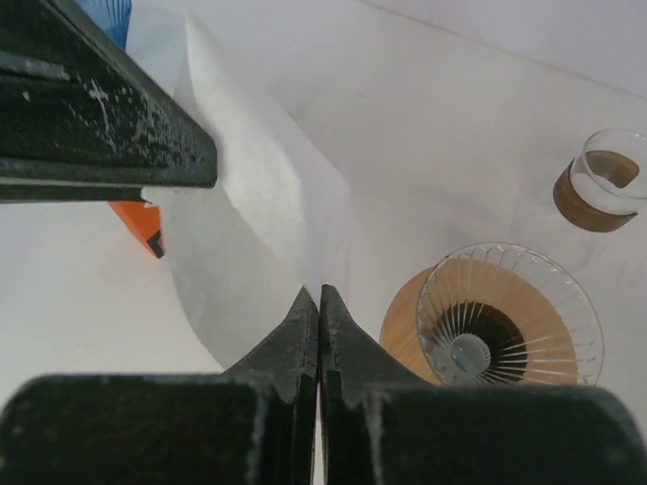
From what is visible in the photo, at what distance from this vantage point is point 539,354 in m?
0.267

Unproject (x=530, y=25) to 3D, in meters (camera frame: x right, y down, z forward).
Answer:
(0.267, -0.281, 0.558)

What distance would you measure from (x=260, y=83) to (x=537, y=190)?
0.370 m

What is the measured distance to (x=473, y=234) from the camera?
0.469m

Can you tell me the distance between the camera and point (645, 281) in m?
0.444

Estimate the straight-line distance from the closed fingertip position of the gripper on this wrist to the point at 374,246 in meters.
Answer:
0.318

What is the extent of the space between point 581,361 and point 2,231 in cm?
55.3

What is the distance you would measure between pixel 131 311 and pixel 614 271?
493 millimetres

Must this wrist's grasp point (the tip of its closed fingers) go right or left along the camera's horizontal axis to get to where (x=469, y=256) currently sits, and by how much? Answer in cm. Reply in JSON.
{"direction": "right", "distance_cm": 9.9}

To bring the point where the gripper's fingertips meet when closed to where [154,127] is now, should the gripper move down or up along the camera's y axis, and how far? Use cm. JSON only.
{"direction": "up", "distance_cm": 4.5}

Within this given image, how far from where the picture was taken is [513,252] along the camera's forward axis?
24.7cm

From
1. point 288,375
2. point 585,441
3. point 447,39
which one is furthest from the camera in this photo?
point 447,39

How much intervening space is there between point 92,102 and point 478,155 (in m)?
0.490

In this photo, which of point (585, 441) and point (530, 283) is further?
point (530, 283)

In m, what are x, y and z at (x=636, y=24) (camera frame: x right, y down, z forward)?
(0.364, -0.254, 0.501)

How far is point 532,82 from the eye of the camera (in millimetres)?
576

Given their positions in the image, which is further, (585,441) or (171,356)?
(171,356)

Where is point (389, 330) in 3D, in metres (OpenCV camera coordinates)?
(0.042, 0.056, 0.274)

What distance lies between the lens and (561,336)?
0.891 feet

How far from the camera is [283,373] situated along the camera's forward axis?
3.02 inches

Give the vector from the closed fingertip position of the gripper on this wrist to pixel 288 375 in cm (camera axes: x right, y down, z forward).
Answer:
(-0.5, 0.6, -7.5)

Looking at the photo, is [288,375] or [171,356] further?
[171,356]

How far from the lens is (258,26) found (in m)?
0.628

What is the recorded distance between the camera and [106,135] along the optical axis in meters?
0.100

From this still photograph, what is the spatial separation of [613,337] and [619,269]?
79 mm

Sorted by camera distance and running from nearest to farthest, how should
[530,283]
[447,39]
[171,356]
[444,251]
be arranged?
[530,283] < [171,356] < [444,251] < [447,39]

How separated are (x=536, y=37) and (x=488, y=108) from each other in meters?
0.118
